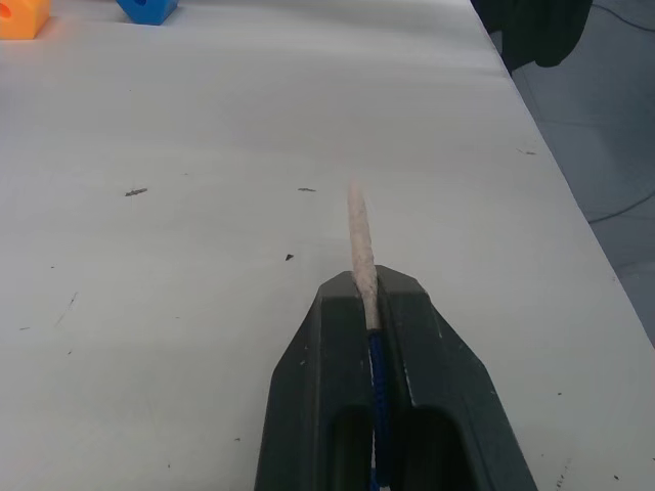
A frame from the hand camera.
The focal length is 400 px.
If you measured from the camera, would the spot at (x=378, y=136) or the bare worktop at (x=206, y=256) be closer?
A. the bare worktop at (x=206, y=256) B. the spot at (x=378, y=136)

A. the bare worktop at (x=206, y=256)

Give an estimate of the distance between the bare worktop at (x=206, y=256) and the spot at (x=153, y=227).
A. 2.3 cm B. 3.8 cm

A. 2.3 cm

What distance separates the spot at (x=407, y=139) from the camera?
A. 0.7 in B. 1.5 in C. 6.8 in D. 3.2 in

C. 6.8 in

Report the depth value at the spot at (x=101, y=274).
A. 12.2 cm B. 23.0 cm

A. 12.2 cm

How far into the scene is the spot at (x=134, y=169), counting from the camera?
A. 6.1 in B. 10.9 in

A. 6.1 in

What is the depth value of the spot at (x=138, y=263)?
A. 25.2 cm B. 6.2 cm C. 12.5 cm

C. 12.5 cm

